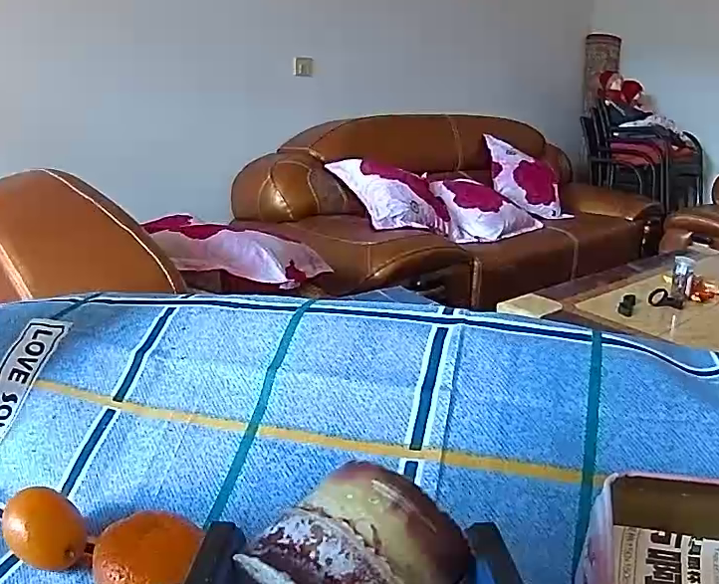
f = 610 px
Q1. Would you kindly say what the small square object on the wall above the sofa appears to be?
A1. A light switch or wall plate.

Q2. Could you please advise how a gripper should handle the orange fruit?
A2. Grip it gently to avoid bruising.

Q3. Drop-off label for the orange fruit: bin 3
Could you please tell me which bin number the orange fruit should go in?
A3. The orange fruit should go in bin 3.

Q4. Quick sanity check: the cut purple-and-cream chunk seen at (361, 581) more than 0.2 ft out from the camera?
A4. Yes.

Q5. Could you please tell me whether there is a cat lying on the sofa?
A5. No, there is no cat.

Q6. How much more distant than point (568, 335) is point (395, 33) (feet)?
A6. 8.6 ft.

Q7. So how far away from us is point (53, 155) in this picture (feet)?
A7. 6.6 ft.

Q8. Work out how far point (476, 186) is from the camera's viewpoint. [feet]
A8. 8.6 ft.

